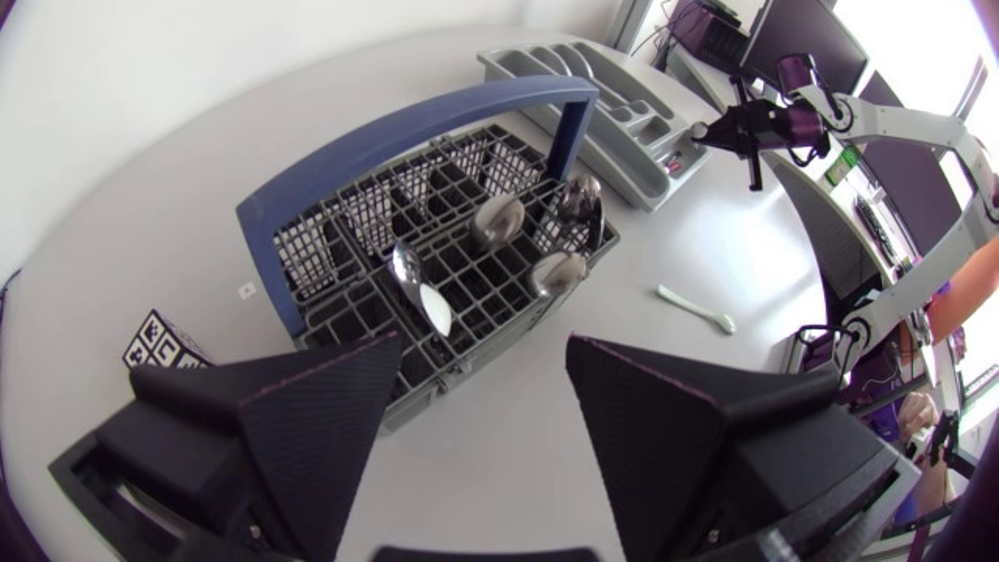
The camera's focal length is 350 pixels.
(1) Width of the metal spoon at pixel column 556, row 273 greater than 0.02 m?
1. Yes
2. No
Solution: 1. Yes
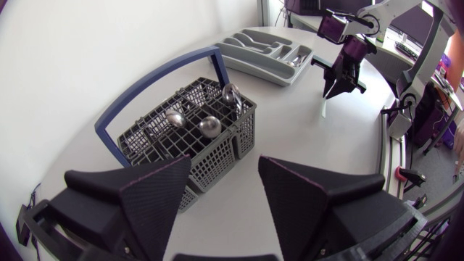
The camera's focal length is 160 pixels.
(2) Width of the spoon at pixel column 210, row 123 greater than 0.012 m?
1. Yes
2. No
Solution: 1. Yes
